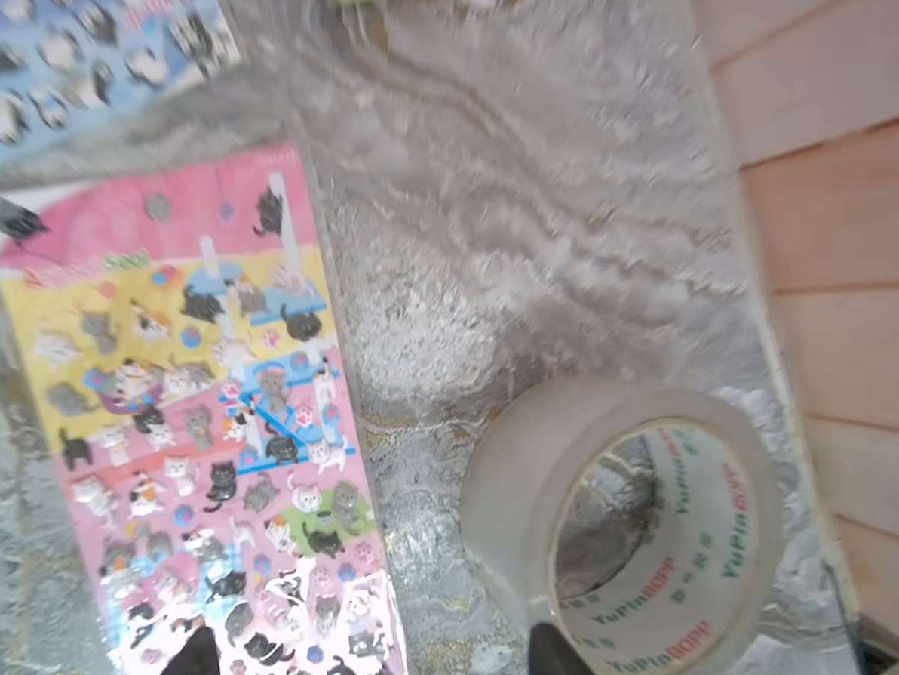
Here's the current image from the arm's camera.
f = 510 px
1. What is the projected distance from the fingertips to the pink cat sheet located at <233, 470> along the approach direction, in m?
0.078
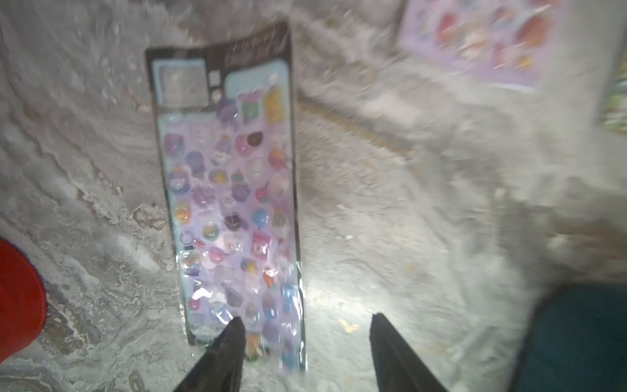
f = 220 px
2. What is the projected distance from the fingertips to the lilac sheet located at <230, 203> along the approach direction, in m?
0.066
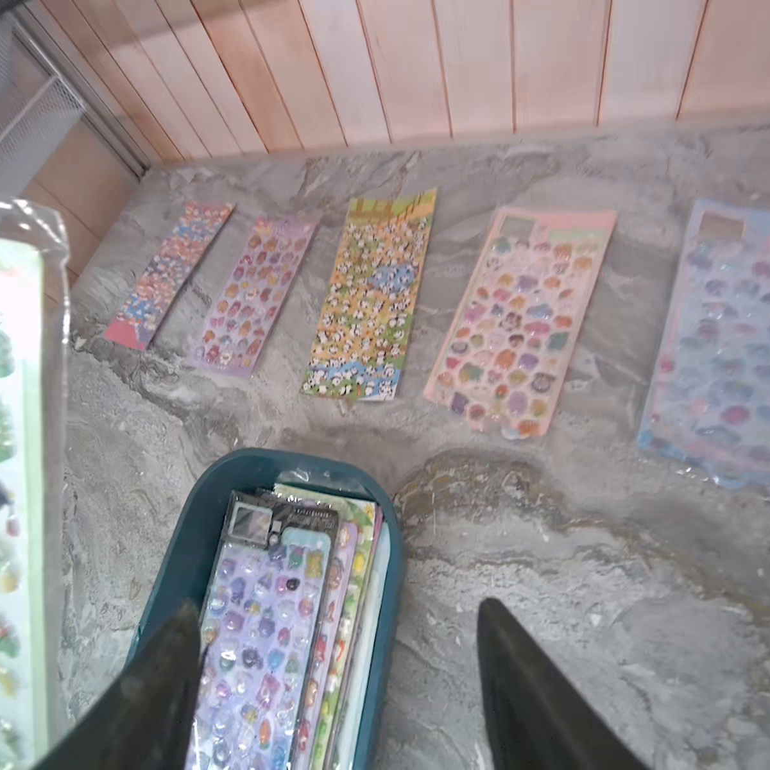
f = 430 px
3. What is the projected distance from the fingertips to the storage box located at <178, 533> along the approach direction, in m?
0.170
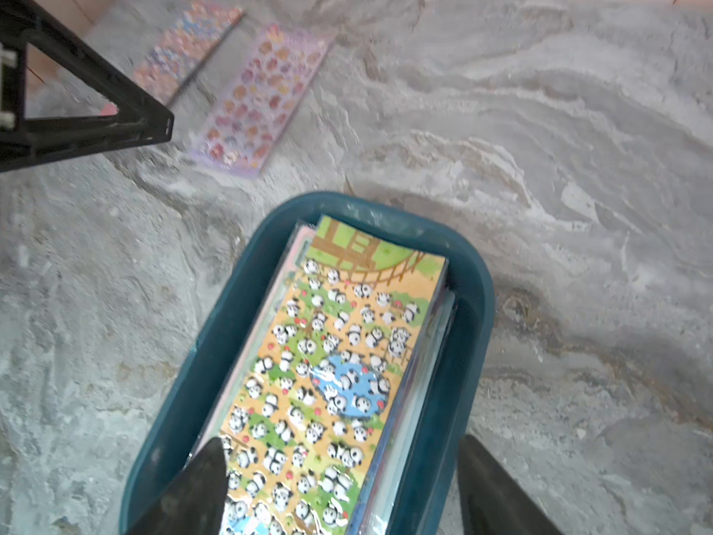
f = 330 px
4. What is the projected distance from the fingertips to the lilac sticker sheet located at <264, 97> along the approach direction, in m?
0.368
